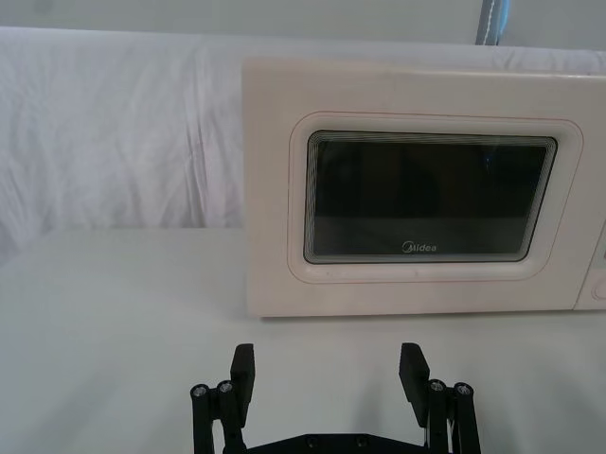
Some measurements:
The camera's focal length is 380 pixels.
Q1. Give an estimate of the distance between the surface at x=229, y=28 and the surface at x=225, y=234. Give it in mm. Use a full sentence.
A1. From the surface at x=229, y=28 to the surface at x=225, y=234 it is 497 millimeters.

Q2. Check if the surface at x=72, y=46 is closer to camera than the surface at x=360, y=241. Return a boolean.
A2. false

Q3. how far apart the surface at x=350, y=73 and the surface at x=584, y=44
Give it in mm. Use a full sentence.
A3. Between the surface at x=350, y=73 and the surface at x=584, y=44, the distance is 908 millimeters.

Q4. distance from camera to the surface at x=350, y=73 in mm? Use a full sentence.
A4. The surface at x=350, y=73 is at a depth of 291 millimeters.

